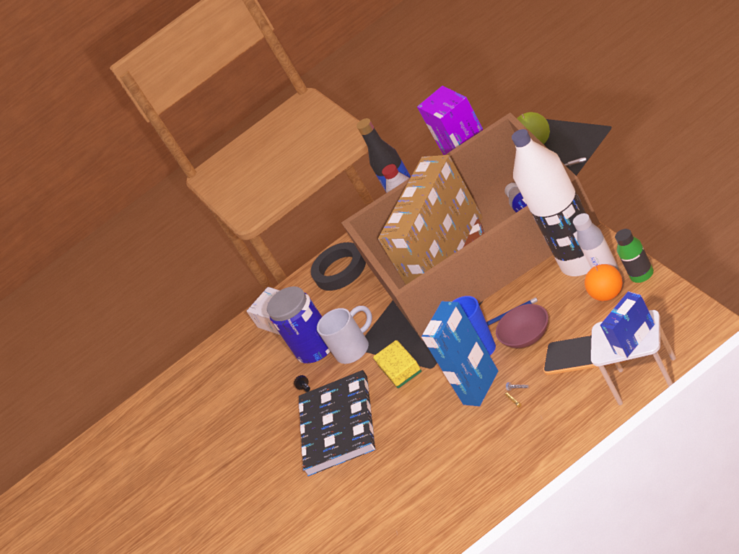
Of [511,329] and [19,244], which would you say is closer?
[511,329]

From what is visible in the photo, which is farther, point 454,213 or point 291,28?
point 291,28

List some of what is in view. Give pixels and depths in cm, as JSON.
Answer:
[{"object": "bolt", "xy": [302, 383], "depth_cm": 314.0}, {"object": "jar", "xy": [298, 324], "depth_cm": 313.1}]

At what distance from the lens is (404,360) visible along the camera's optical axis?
9.978ft

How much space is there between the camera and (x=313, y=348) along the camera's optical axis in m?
3.172

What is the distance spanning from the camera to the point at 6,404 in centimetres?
493.7

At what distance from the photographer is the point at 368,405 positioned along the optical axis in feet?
9.930

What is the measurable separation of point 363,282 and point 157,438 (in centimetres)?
50.8

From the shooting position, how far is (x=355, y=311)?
3143 mm

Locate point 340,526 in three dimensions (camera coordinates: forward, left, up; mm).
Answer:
(2853, 49, -428)

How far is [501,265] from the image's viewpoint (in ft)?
10.120

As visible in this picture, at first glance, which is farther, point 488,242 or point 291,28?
point 291,28

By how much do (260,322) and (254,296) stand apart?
4.756ft

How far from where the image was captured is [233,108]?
17.965ft

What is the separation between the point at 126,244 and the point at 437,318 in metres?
2.601

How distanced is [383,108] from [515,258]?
2.160 meters

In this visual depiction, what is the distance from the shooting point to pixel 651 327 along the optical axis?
269.5 centimetres

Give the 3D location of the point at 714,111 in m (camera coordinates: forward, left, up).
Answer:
(4.449, -0.925, 0.444)
